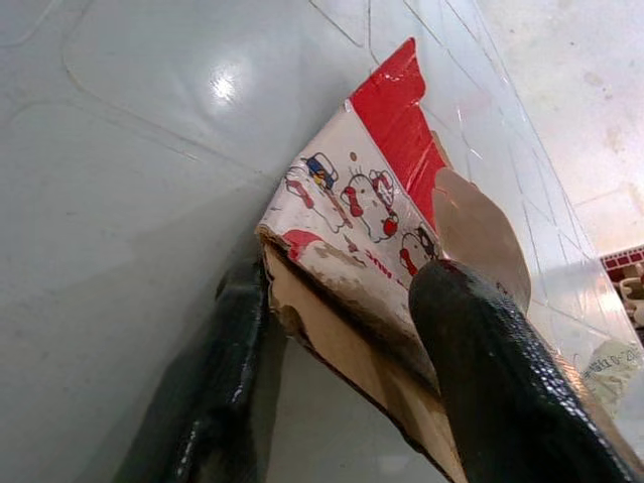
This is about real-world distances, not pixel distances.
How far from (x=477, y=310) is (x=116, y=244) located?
0.070 metres

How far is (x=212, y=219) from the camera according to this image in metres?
0.093

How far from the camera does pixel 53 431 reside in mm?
65

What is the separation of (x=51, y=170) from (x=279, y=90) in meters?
0.080

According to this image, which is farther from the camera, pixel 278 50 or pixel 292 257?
pixel 278 50

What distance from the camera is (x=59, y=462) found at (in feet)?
0.210

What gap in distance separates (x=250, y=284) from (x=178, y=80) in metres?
0.060

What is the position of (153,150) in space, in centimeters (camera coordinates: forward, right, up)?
(9.4, -3.9, 2.1)

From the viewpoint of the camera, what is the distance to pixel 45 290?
7.0 centimetres

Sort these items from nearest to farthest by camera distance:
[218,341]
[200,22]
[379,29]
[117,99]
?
[218,341] < [117,99] < [200,22] < [379,29]

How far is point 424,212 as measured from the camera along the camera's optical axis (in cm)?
17.4

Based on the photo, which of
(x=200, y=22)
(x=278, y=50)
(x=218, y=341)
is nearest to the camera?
(x=218, y=341)

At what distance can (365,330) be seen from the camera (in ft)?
0.322

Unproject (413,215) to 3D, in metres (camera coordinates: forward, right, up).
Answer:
(0.167, 0.037, 0.011)

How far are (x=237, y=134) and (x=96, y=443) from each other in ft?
0.263

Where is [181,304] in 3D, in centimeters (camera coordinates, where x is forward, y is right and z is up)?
(8.4, -2.9, -1.3)

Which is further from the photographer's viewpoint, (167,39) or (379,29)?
(379,29)

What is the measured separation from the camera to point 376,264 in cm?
12.8

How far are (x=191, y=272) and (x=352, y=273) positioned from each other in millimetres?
40

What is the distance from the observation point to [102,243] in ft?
0.258

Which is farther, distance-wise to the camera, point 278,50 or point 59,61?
point 278,50

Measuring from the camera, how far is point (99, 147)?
8.4 cm

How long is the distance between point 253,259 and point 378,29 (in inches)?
7.28
